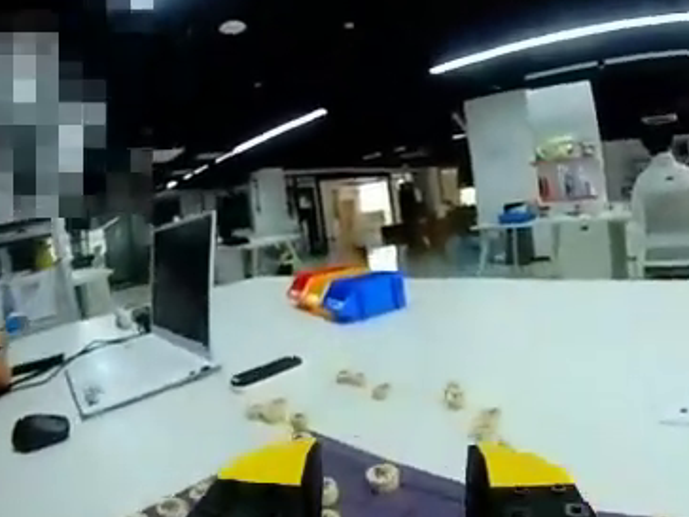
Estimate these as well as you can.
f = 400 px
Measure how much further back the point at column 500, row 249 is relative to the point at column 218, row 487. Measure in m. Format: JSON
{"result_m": 3.999}

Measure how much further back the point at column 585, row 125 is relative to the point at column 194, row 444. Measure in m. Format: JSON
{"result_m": 2.825}

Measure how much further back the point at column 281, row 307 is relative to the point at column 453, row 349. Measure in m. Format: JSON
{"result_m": 0.486}

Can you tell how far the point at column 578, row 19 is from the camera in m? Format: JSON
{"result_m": 2.660}

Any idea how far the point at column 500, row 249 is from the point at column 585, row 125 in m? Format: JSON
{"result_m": 1.616}

